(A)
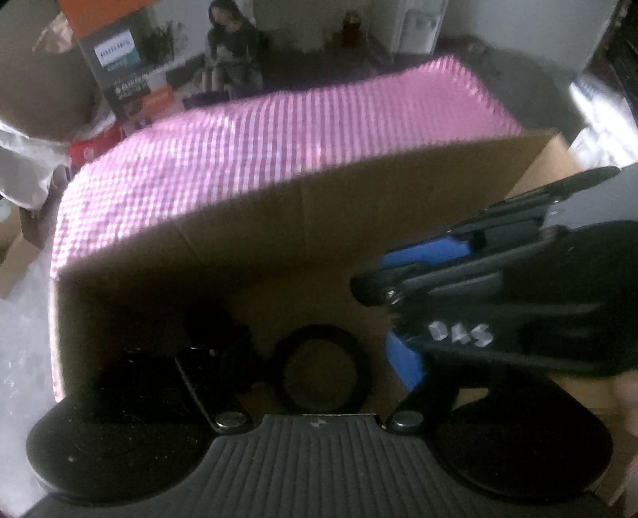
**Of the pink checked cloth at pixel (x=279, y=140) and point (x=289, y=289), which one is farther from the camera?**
pink checked cloth at pixel (x=279, y=140)

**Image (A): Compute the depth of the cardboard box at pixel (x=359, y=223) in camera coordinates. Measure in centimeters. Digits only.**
18.5

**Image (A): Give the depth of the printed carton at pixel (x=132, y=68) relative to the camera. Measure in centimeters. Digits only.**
51.4

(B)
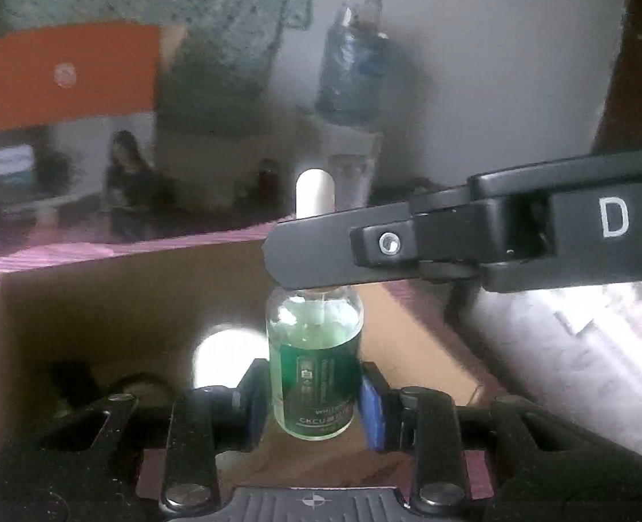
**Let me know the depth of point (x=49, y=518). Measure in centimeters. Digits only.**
4.7

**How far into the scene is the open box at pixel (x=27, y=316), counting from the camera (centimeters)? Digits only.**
29.2

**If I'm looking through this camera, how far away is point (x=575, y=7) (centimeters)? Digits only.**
184.3

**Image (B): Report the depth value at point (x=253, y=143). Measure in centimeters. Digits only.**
166.3

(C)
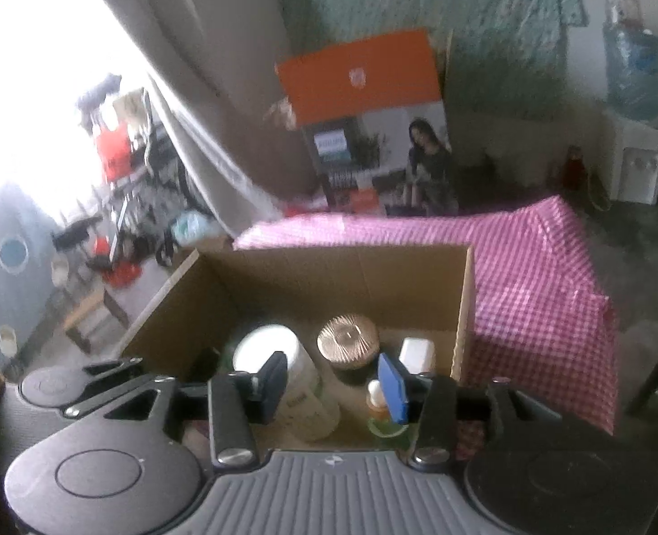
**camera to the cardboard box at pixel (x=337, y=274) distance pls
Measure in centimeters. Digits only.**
31.8

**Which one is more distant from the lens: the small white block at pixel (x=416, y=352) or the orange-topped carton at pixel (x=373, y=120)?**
orange-topped carton

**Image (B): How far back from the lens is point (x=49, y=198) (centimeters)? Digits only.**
85.8

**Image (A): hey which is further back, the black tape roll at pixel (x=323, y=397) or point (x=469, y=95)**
point (x=469, y=95)

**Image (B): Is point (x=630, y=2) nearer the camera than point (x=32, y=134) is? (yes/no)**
no

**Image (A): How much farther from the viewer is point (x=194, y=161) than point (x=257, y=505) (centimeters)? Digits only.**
22.3

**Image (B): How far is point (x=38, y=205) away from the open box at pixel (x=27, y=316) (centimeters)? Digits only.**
72.1

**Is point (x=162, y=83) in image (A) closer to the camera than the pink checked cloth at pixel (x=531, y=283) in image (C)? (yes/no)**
no

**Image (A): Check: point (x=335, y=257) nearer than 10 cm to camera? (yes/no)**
no

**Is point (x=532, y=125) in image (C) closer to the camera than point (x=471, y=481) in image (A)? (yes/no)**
no

